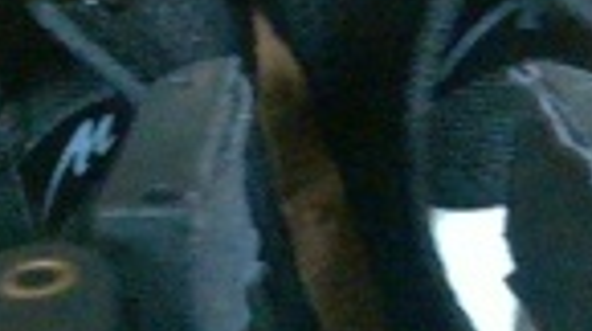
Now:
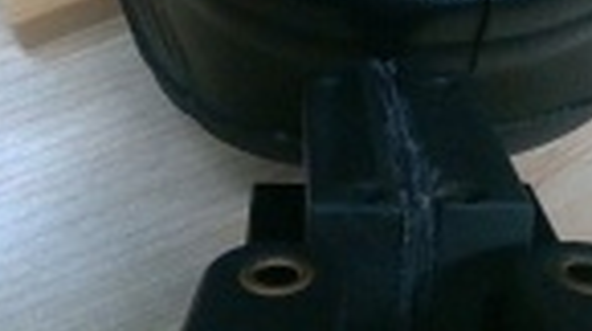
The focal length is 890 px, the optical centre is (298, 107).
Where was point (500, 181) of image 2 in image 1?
on the gripper
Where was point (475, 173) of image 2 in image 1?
on the gripper
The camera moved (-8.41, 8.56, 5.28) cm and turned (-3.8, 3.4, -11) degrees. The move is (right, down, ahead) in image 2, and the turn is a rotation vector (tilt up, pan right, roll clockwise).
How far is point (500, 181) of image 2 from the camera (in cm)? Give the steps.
In image 1: it moves with the camera, so can't triangulate
Estimated depth ≈ 8.3 cm
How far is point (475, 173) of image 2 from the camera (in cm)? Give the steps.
In image 1: it moves with the camera, so can't triangulate
Estimated depth ≈ 8.3 cm
